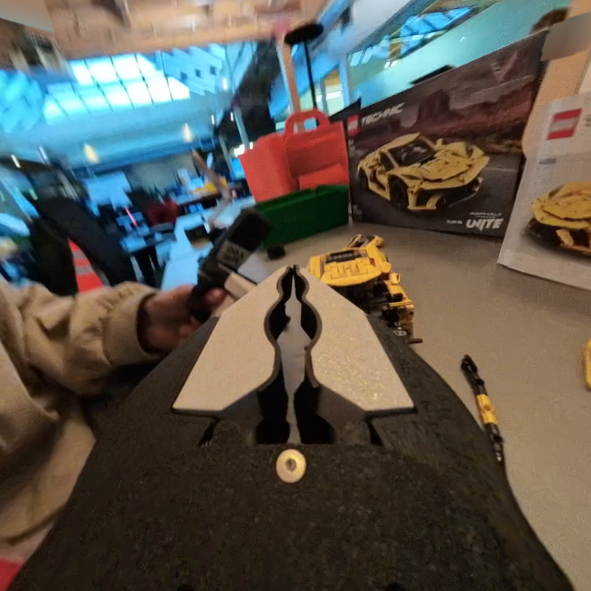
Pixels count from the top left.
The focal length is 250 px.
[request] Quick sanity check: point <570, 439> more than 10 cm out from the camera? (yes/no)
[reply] Yes
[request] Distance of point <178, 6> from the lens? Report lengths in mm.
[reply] Roughly 3697 mm
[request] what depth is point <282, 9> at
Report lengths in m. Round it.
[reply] Roughly 4.23 m
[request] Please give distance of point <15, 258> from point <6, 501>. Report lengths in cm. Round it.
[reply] Roughly 393 cm
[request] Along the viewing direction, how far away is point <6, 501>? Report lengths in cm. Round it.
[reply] Roughly 21 cm
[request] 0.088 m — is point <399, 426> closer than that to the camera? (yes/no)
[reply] Yes
